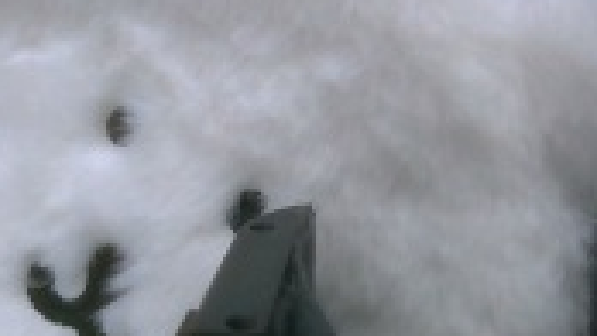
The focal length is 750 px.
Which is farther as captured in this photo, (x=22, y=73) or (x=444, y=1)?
(x=22, y=73)

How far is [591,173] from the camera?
7.8cm

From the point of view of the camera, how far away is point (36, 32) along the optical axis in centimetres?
10.8

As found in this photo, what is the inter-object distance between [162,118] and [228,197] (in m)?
0.014

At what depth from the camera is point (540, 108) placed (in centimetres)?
7.8

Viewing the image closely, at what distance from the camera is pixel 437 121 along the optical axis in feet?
0.267

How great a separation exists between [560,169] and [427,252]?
0.056ft

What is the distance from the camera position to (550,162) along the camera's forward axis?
79 mm

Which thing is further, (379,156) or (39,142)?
(39,142)

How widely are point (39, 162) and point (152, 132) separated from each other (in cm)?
1.7

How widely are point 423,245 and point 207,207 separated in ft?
0.098

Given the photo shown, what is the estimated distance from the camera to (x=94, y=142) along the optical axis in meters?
0.105

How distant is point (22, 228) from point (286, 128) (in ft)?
0.133

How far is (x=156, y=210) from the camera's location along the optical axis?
99mm

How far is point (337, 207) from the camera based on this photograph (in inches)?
3.41

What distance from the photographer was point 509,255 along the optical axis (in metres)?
0.079

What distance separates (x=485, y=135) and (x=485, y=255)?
13 mm

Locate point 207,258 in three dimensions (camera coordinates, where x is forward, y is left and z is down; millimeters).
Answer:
(95, 11, 12)

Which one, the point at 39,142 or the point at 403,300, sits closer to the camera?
the point at 403,300

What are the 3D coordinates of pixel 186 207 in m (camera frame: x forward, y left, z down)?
(0.098, 0.014, 0.005)

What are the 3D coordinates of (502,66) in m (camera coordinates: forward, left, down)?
(0.079, -0.022, -0.011)
